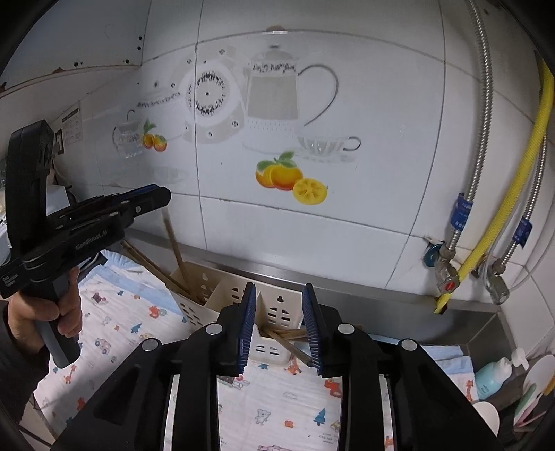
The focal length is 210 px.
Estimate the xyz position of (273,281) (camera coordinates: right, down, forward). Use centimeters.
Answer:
(-0.5, 7.4, 33.8)

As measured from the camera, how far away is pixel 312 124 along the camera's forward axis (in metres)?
0.23

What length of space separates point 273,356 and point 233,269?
15.9 cm

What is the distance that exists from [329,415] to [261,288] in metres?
0.23

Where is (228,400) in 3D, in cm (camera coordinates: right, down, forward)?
(-7.5, 25.6, 25.3)

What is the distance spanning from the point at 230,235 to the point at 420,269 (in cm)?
32.4

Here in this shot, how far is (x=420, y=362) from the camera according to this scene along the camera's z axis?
2.20 inches

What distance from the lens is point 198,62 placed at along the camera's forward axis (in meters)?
0.21

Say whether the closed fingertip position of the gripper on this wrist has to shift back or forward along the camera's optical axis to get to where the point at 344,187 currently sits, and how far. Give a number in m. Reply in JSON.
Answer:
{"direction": "forward", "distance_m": 0.132}

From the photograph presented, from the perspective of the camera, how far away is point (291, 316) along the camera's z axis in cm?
30.5

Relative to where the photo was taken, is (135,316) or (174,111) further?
(135,316)

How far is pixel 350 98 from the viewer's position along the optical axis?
199 millimetres

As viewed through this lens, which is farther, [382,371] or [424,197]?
[424,197]

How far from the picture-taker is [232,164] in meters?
0.29

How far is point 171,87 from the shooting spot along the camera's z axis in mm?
239

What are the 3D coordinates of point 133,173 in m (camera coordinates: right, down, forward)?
(-0.289, -0.126, 0.348)

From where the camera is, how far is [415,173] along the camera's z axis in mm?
221

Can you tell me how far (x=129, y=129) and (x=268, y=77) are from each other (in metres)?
0.28

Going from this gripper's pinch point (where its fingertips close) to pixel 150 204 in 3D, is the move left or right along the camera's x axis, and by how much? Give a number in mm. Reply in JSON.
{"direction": "left", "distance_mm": 113}

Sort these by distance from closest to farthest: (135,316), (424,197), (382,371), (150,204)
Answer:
(382,371) → (150,204) → (424,197) → (135,316)

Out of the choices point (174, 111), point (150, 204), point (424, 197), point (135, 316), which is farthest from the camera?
point (135, 316)

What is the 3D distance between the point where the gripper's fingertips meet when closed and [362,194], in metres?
0.19

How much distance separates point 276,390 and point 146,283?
1.212 ft

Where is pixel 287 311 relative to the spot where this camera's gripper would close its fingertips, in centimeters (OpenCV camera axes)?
(1.4, 7.5, 17.3)

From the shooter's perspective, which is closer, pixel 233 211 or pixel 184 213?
pixel 233 211

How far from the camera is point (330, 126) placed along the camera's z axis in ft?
0.74

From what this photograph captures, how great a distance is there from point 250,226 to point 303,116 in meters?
0.18
